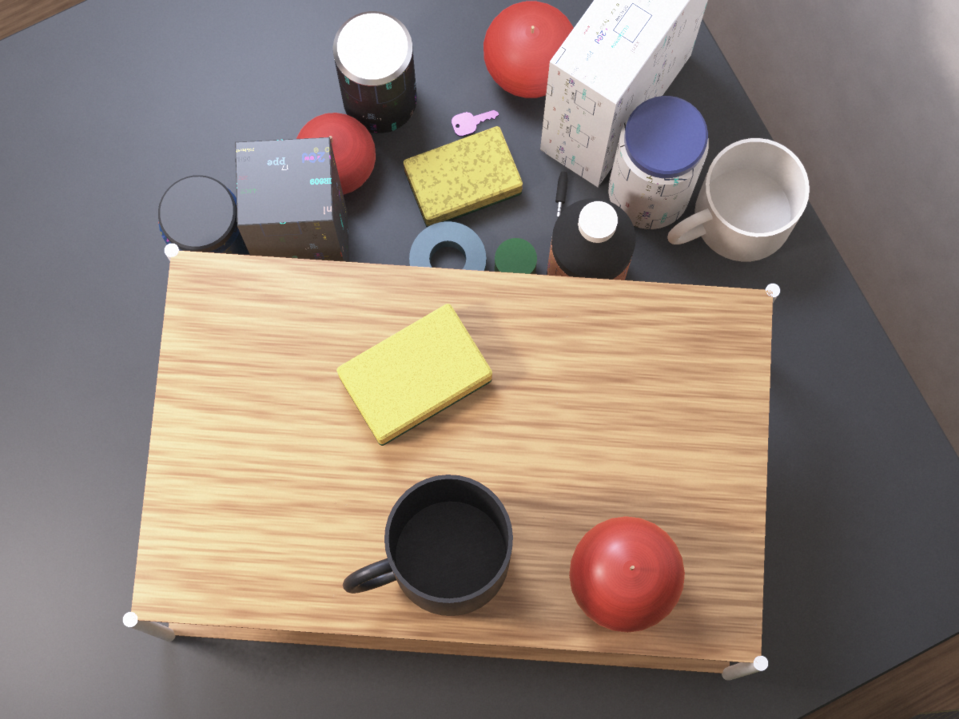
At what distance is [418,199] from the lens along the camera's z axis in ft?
4.994

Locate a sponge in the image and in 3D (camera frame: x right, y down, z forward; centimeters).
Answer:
[415, 374], at (-4.8, 1.1, 131.3)

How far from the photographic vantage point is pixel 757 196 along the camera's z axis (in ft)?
5.078

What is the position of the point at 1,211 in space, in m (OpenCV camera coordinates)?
(-0.421, -0.131, 1.547)

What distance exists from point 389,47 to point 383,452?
13.81 inches

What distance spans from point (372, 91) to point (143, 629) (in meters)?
0.477

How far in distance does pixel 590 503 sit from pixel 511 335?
0.468ft

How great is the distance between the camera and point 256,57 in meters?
1.579

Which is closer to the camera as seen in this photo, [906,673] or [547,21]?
[547,21]

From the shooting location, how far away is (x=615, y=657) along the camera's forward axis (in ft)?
4.780

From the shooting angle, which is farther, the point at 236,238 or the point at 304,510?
the point at 236,238

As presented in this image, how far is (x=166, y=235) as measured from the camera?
4.636ft

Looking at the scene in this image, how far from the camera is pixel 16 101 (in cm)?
156.9

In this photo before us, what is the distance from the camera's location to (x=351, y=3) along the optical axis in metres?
1.591

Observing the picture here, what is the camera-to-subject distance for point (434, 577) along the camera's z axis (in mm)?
1304

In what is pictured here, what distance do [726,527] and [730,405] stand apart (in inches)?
3.69

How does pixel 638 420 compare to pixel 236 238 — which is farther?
pixel 236 238

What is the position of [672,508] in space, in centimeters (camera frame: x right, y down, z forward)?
(14.5, 11.2, 132.0)
